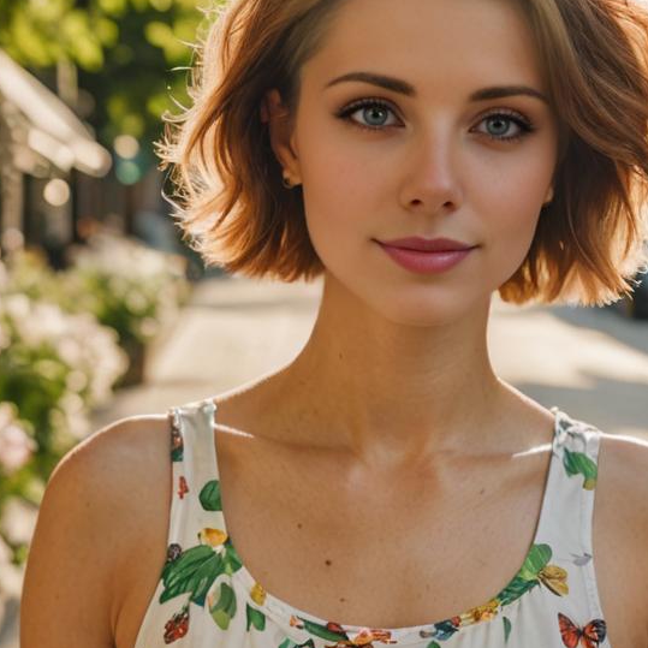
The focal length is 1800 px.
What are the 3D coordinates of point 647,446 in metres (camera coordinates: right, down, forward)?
(0.36, 0.14, 1.98)

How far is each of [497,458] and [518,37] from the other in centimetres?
47

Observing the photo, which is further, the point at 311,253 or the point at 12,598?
the point at 12,598

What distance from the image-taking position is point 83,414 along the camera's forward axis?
501 inches

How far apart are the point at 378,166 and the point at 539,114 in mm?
195

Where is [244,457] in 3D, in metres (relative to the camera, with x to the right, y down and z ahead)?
(-0.09, 0.15, 1.96)

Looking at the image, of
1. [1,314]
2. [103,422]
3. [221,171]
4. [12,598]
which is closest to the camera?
[221,171]

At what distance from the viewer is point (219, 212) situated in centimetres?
228

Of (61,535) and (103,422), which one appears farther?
(103,422)

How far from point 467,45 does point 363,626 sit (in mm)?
607

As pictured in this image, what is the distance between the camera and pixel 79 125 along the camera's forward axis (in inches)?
1403

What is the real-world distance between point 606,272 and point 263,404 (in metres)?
0.49

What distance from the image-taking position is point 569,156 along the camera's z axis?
6.98 feet

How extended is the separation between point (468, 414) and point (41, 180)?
3055 cm

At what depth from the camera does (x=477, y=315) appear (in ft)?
6.58

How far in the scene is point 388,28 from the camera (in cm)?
187

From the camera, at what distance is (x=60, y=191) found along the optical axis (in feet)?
105

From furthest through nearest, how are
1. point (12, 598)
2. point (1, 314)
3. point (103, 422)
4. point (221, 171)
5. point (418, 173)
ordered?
1. point (103, 422)
2. point (1, 314)
3. point (12, 598)
4. point (221, 171)
5. point (418, 173)

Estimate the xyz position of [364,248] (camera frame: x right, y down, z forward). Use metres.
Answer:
(0.04, -0.08, 1.86)

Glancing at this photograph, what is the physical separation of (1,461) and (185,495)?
17.5 ft

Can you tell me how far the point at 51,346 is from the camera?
969 cm

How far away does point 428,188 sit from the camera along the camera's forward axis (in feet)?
5.94
